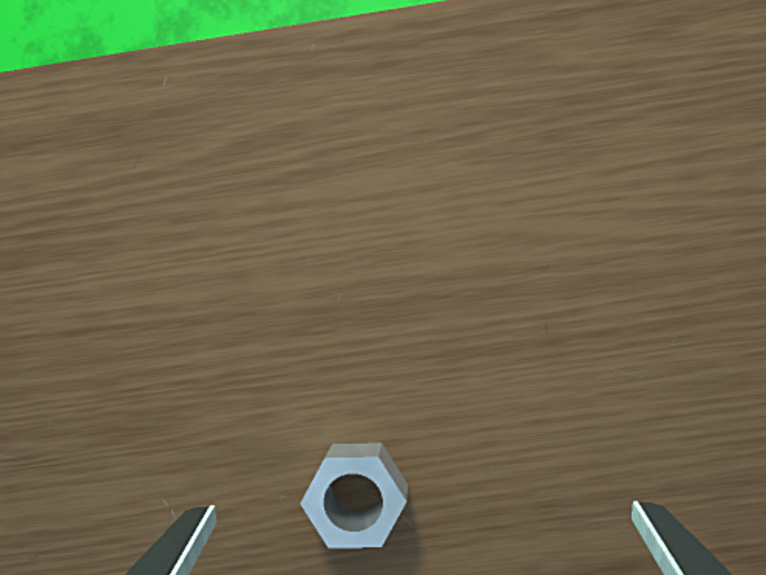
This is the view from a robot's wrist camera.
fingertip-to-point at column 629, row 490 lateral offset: 7.8 centimetres to the right
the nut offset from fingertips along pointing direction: 6.2 centimetres
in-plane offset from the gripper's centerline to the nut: 2.5 centimetres to the left, 4.8 centimetres down
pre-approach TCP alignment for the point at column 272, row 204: 5.4 centimetres to the left, 6.1 centimetres up
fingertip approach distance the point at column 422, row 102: 10.3 centimetres
